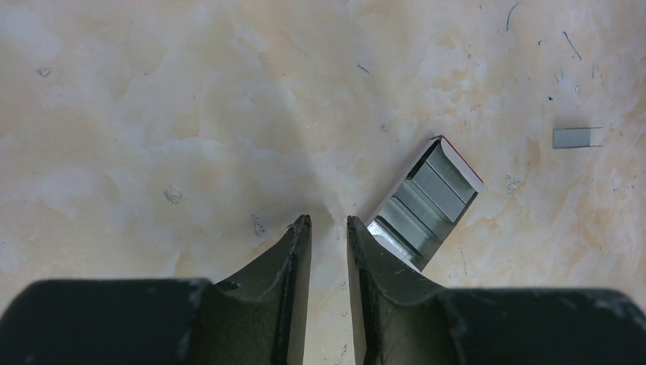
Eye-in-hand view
Guess how far the loose grey strip seen at [577, 137] is from the lens. (Unit: m) 0.218 meters
Report the point-to-point distance between the loose grey strip seen at [577, 137] and the open red-edged cardboard tray seen at [462, 163]. (Unit: m) 0.105 meters
Need the closer of pixel [456, 80] and pixel [232, 228] to the camera. Pixel [232, 228]
If I'm looking through this camera, how far away is pixel [62, 209] in m? 0.124 meters
Estimate the real-world distance between pixel [442, 251] and pixel [456, 80]. (Unit: m) 0.096 meters
